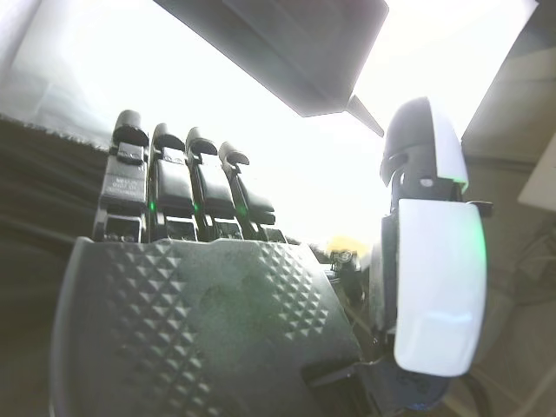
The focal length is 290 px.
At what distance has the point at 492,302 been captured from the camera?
1635 mm

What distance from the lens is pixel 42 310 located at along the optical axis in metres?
0.474

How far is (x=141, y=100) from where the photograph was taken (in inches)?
16.36

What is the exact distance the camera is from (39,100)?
0.371 m
